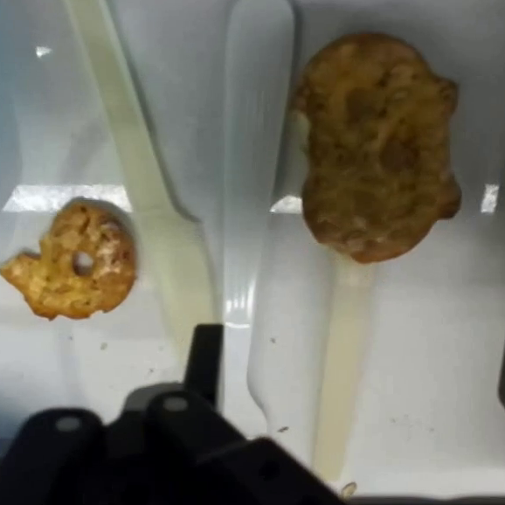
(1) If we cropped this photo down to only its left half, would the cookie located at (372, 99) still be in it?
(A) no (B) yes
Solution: (A)
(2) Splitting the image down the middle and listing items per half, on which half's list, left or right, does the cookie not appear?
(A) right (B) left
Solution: (B)
